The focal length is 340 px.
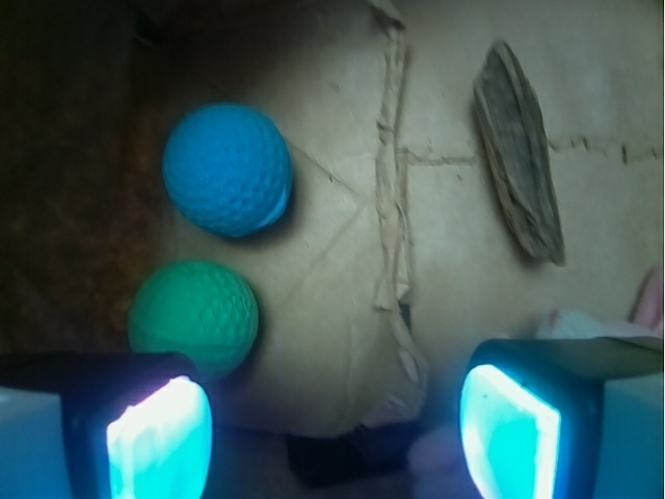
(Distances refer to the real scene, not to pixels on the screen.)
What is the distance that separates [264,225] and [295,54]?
0.220 feet

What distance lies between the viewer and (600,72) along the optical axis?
4.16 inches

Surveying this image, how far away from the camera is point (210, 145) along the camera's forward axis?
96mm

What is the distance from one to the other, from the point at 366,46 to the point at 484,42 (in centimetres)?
4.1

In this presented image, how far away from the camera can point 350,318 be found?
0.118m

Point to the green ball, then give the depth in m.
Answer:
(193, 315), 0.099 m

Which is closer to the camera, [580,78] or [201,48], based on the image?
[580,78]

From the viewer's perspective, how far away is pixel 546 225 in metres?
0.092

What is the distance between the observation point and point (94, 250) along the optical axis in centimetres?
11.5

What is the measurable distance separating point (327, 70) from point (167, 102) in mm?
67

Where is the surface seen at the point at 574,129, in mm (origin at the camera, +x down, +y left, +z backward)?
(-42, -86, -108)

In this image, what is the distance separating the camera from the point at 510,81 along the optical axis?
99 millimetres

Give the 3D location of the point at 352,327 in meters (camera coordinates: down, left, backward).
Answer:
(0.025, -0.013, -0.117)

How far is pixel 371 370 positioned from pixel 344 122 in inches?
3.35

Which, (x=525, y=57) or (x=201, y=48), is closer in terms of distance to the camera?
(x=525, y=57)

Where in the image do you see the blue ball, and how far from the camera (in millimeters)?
(225,167), 96 millimeters

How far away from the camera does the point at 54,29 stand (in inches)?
3.53

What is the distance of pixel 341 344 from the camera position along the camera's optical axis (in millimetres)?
118
